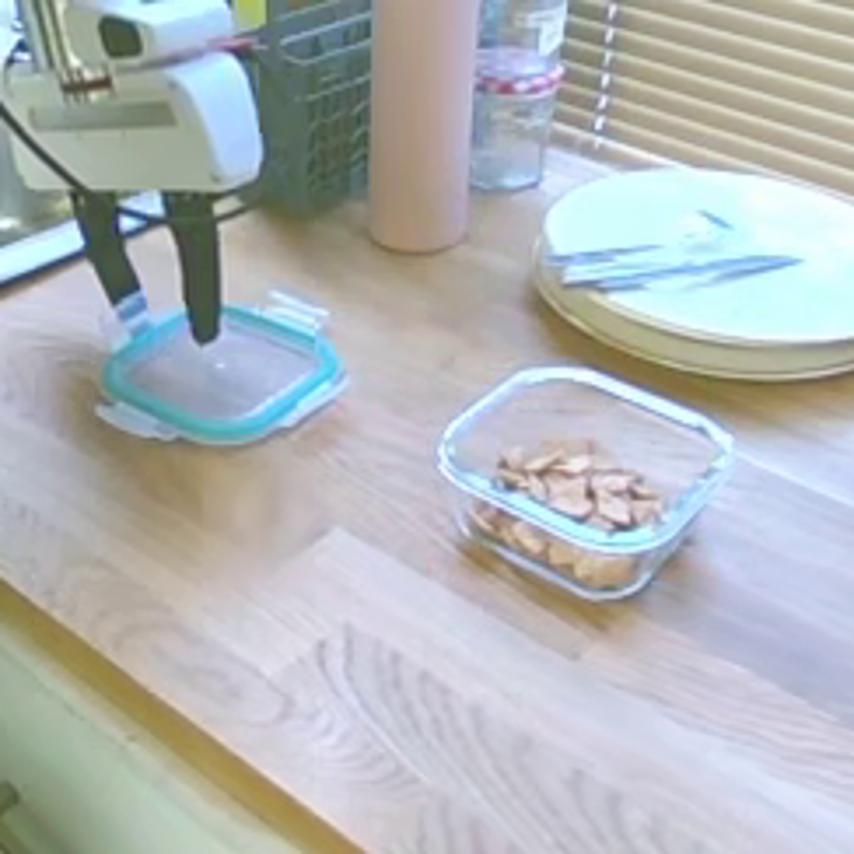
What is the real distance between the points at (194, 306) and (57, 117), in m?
0.148
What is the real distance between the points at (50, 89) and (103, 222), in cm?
8.9
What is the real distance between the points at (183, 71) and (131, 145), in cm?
7.7
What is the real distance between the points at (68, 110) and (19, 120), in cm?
5.3
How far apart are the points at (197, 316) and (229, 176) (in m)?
0.104
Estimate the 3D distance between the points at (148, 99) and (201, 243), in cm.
9.0
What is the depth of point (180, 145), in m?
0.771
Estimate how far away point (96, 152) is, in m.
0.829
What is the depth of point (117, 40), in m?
0.754
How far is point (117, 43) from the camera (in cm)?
75.5
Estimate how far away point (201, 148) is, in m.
0.756
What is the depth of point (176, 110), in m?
0.762
